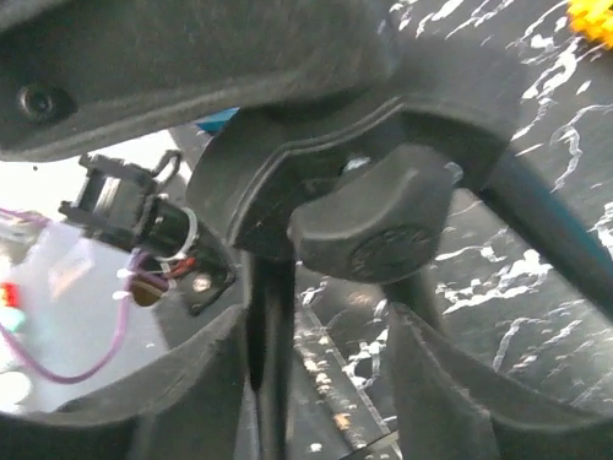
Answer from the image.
closer: the surface at 315,299 or the surface at 473,111 - the surface at 473,111
lens-to-surface at 189,306 distance - 52.2 centimetres
the surface at 82,9 distance to camera - 8.1 centimetres
